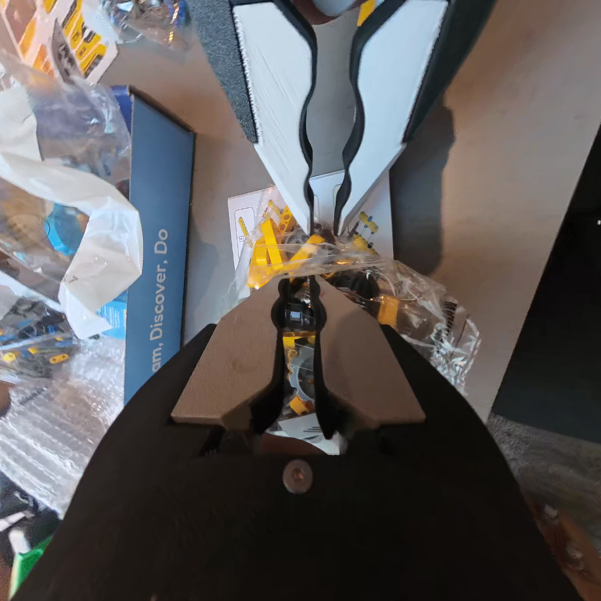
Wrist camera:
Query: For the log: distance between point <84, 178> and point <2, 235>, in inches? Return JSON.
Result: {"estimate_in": 2.7}
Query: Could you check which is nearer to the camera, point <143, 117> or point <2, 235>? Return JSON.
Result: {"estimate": "point <2, 235>"}
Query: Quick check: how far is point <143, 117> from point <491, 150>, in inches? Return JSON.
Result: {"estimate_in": 8.6}
